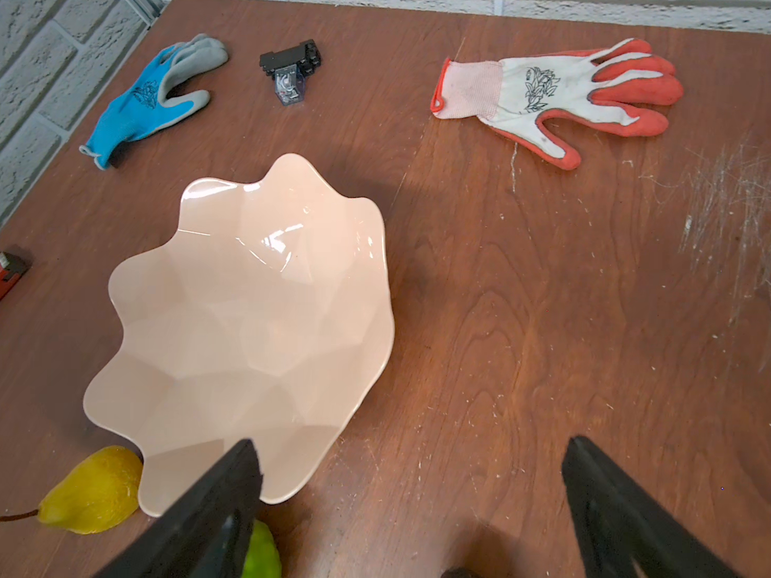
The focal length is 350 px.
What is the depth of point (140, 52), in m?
0.56
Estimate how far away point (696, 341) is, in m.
0.25
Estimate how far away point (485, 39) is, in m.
0.40
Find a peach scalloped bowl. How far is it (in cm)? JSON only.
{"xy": [255, 313], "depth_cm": 33.0}
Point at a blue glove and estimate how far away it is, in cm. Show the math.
Pixel: (140, 113)
Edge pixels: (96, 164), (219, 41)
Apparent size = √((219 - 96)² + (164 - 41)²) = 174 px
True size ≈ 21.7 cm
Distance = focal length × true size / apparent size = 350 × 21.7 / 174 = 43.6 cm
